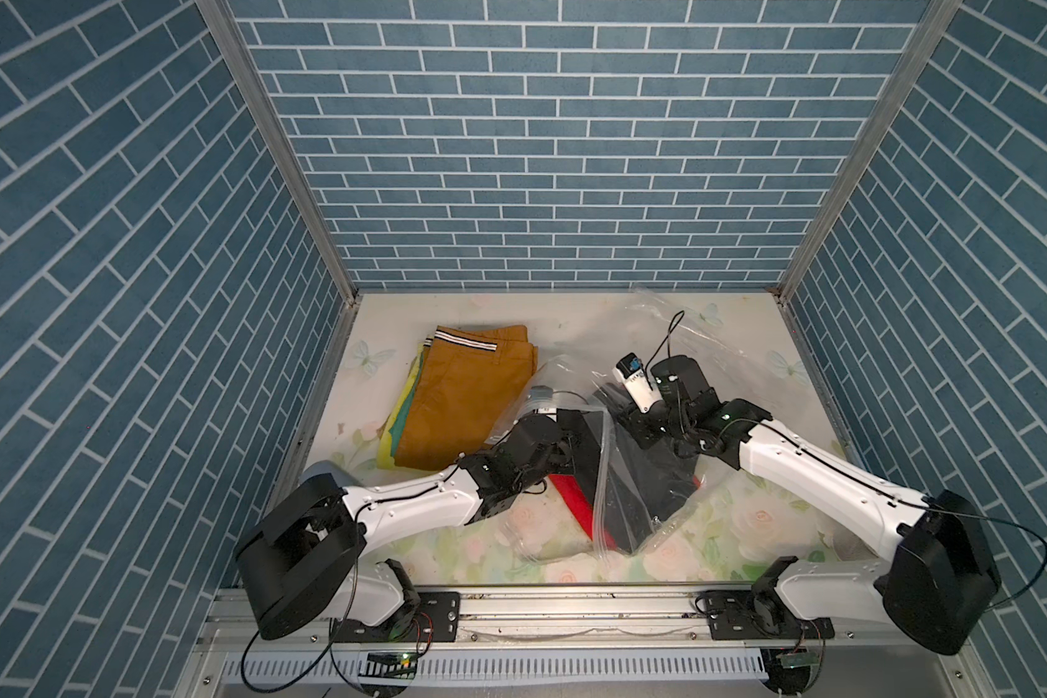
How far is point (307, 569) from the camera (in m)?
0.424
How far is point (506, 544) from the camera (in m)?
0.826
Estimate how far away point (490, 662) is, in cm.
71.7
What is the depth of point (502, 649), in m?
0.725
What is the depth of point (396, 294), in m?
1.243
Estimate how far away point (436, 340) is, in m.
0.951
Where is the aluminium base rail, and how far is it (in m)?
(526, 630), 0.744 m
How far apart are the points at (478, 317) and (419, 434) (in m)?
0.398
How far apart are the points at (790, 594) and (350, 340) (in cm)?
102.7
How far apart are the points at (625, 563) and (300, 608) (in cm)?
55.2
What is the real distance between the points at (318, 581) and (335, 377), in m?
0.720
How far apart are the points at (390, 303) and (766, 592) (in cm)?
102.6
